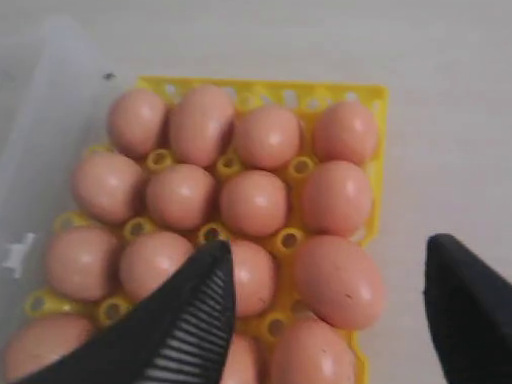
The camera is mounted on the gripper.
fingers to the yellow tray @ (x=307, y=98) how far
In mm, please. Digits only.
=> 239
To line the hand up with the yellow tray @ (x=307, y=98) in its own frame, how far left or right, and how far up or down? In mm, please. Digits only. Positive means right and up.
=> (-9, -24)
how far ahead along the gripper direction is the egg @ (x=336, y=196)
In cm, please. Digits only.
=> 15.3
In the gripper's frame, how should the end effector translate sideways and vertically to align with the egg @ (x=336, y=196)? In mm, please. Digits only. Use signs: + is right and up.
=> (8, -57)
